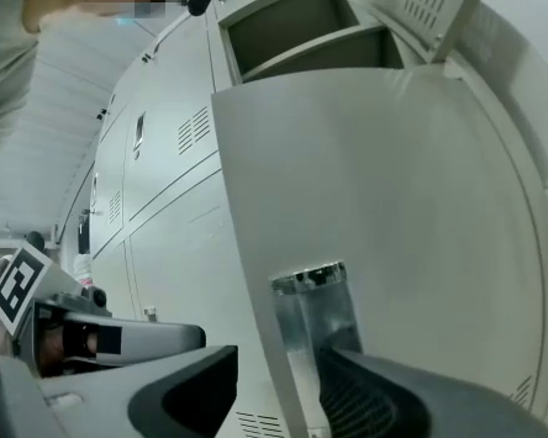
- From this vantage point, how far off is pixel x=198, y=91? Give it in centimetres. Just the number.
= 30.0
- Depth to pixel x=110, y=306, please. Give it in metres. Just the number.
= 0.348
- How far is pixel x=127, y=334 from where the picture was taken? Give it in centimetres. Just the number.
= 9.5
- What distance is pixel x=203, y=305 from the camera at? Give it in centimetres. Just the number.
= 21.3
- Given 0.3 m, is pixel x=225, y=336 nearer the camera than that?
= yes
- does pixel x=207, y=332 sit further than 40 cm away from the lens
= no
